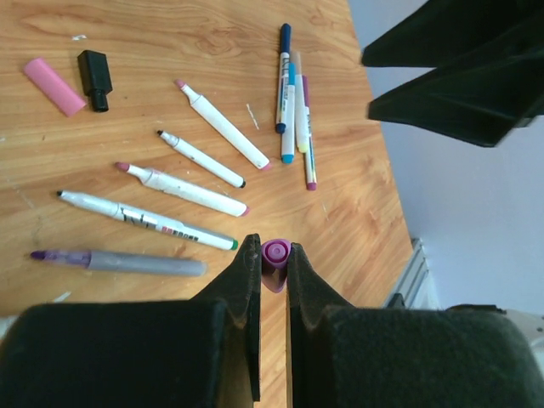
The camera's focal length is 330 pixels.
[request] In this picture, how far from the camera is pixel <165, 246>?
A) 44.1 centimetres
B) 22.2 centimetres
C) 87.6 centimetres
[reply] B
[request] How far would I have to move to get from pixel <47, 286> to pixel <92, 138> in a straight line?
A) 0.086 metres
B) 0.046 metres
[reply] A
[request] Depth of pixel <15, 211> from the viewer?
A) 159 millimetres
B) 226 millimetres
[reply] A
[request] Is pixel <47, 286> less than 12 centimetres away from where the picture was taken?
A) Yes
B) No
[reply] B
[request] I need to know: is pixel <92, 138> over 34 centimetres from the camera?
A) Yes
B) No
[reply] B
